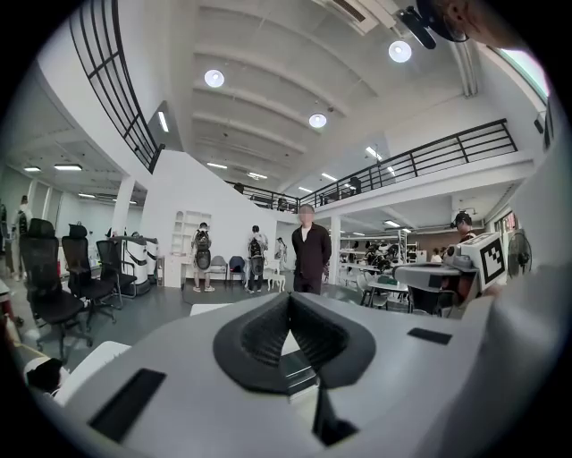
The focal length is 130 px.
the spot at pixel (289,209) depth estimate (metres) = 6.67
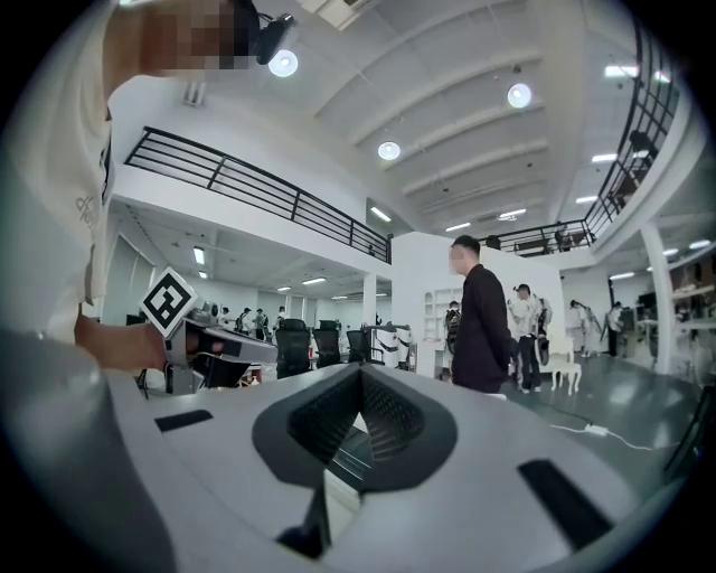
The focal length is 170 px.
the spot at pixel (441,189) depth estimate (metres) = 5.62
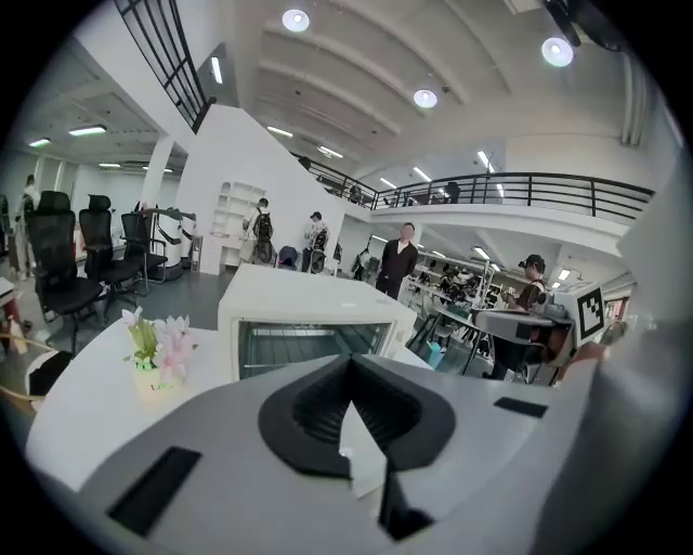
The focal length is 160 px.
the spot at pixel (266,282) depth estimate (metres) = 0.32
